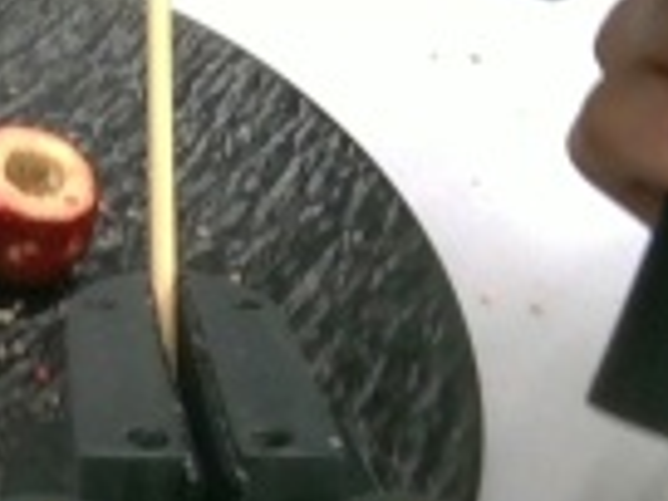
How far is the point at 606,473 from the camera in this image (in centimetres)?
24.4

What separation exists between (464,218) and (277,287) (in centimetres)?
8.1

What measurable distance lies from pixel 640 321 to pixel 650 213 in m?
0.019

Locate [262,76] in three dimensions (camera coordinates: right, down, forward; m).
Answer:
(-0.018, -0.042, 0.263)

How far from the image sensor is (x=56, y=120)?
24.0cm

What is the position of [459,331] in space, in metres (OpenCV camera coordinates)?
(0.023, 0.016, 0.223)

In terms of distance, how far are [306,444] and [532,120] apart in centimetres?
27.3

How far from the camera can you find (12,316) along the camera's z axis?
7.77 inches

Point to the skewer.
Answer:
(154, 12)

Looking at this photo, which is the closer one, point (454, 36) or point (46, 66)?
point (46, 66)

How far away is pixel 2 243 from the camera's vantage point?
0.633ft

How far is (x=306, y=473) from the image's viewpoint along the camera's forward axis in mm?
76

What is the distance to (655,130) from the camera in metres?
0.157

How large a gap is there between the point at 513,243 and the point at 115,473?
8.87 inches

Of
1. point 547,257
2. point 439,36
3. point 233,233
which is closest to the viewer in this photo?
point 233,233

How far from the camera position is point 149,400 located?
0.271 feet

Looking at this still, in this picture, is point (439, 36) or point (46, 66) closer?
point (46, 66)

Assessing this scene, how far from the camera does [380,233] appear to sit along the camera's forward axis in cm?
23.9
